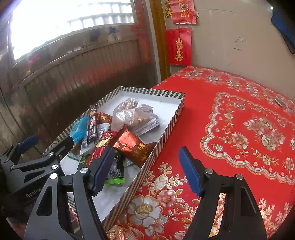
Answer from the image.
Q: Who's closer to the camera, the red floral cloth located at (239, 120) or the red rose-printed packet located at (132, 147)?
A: The red rose-printed packet sits closer.
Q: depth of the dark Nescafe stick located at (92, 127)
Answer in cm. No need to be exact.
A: Its depth is about 21 cm.
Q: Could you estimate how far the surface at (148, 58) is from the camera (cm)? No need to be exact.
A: 63 cm from the camera.
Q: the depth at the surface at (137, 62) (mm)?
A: Somewhere near 579 mm.
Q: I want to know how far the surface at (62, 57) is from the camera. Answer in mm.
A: Somewhere near 276 mm.
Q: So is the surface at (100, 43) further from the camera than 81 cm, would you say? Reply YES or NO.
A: NO.
